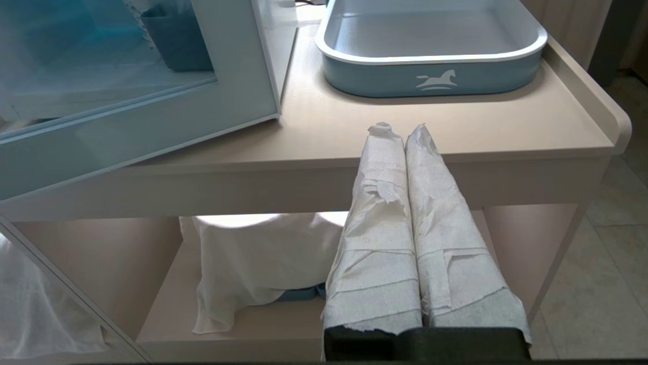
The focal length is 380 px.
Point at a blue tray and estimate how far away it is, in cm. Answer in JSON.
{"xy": [433, 74], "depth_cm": 52.1}
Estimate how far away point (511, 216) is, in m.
0.796
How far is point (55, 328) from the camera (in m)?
0.798
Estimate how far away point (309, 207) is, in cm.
50.8
